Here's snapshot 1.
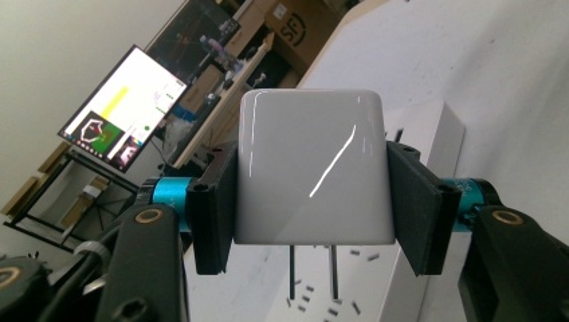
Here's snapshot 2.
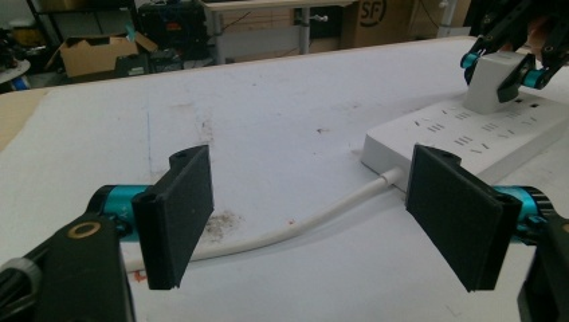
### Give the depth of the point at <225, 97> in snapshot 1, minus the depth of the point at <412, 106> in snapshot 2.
1.10m.

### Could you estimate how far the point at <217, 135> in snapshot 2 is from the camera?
0.30m.

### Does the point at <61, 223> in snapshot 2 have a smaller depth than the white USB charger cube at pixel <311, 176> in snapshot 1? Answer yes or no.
No.

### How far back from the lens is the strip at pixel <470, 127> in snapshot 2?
0.26m.

